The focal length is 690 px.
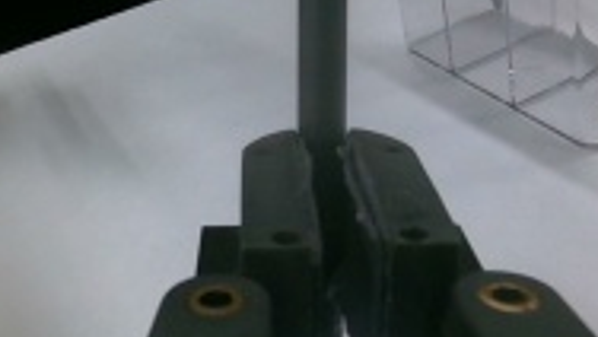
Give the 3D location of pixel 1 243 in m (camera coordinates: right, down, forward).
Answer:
(-0.125, 0.031, 0.283)

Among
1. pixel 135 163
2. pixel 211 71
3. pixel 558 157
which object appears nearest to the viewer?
pixel 558 157

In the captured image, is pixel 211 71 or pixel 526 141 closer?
pixel 526 141

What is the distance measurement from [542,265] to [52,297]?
0.550 feet

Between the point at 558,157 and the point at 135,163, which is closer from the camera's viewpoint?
the point at 558,157

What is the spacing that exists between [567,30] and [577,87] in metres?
0.021

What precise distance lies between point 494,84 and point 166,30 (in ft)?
0.776

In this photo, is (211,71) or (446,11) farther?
(211,71)

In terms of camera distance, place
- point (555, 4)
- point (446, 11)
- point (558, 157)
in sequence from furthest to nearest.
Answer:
point (446, 11) → point (558, 157) → point (555, 4)

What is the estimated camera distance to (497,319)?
6.7cm

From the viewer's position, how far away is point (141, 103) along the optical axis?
363 mm

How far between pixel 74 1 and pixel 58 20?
3.1 cm

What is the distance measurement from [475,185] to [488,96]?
61 mm

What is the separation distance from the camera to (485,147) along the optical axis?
267 mm

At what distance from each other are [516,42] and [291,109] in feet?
0.352

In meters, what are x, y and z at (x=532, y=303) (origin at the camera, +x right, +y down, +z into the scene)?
(0.023, 0.013, 0.069)

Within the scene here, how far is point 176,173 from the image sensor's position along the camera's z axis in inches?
11.75

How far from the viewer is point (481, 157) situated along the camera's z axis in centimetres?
26.2

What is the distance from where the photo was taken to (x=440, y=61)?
0.317 meters

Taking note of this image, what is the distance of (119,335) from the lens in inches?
8.86

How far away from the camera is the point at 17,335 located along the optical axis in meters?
0.235

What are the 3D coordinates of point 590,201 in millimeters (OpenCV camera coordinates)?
(94, 11, 229)

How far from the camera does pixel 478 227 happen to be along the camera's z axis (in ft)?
0.761
